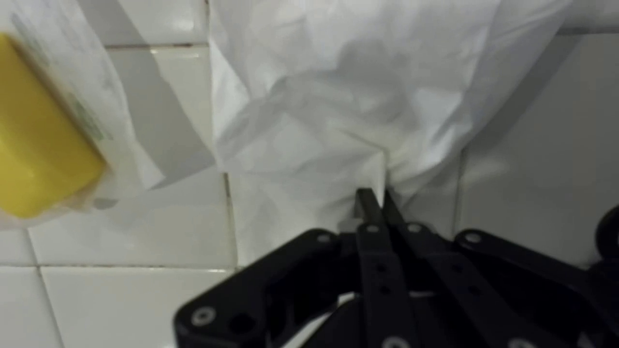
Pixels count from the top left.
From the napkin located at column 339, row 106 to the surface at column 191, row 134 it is 7.1 centimeters.
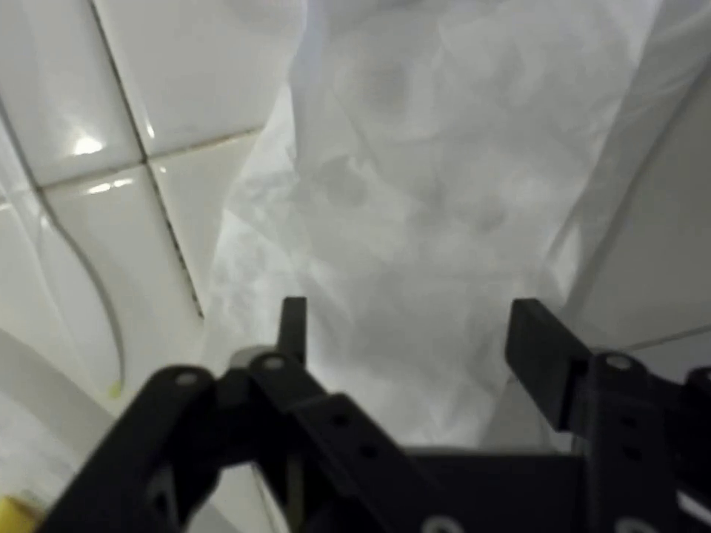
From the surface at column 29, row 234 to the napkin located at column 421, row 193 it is 12.7 centimeters.
